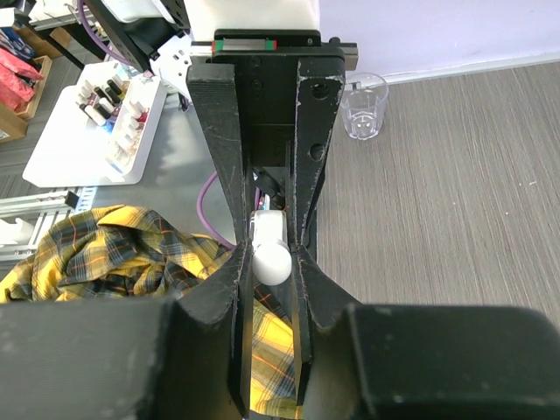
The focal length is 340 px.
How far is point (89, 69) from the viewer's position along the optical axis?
82.7cm

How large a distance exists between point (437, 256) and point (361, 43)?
0.435 meters

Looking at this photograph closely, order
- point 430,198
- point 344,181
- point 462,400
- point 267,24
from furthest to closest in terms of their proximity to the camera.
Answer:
point 344,181 > point 430,198 > point 267,24 > point 462,400

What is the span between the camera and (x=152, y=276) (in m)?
0.547

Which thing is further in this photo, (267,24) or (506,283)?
(506,283)

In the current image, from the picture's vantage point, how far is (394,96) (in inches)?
25.68

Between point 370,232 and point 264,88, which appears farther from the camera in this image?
point 370,232

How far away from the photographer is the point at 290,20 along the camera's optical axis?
153 millimetres

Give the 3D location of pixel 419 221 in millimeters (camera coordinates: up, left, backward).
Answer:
(-19, -215, -531)

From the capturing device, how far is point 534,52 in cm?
64.4

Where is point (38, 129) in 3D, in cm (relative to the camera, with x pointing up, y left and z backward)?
(52.6, 158.2, -221.2)

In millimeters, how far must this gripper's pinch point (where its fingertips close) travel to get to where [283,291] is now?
394

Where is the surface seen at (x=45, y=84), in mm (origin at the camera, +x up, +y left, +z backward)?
(895, 1684, -2424)

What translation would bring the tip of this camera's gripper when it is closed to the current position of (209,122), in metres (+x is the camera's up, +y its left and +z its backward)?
(0.060, 0.032, -0.017)

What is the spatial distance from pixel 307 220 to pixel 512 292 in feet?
1.337

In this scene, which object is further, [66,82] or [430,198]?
[66,82]

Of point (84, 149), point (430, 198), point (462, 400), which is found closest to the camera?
point (462, 400)

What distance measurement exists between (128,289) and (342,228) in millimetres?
364

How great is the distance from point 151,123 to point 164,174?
0.128 meters

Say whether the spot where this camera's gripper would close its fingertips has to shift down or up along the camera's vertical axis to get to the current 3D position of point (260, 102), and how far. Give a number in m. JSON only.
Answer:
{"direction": "up", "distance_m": 0.074}

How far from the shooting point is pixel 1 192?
79.01 inches

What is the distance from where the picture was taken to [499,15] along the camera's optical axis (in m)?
0.602

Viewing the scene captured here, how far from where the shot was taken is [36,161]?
0.726 metres

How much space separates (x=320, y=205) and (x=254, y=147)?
0.381 metres

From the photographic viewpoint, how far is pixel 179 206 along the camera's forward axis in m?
0.649

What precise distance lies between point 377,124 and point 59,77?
8.678 feet

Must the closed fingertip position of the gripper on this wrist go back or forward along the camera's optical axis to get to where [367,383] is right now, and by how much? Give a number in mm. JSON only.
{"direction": "back", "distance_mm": 117}
